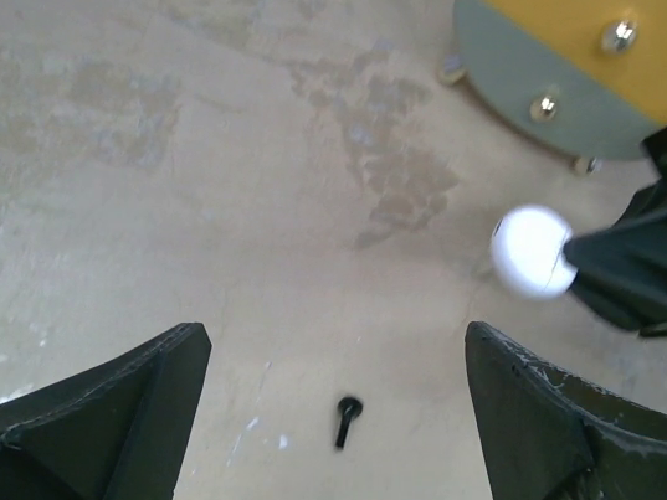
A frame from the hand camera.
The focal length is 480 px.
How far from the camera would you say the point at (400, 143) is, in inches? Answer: 15.7 inches
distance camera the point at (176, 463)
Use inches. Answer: 4.9 inches
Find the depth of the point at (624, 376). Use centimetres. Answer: 37.8 centimetres
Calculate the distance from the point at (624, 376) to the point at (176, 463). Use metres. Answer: 0.378 metres
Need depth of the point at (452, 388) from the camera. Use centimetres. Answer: 33.7 centimetres
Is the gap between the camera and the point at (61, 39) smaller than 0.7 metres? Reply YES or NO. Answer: YES
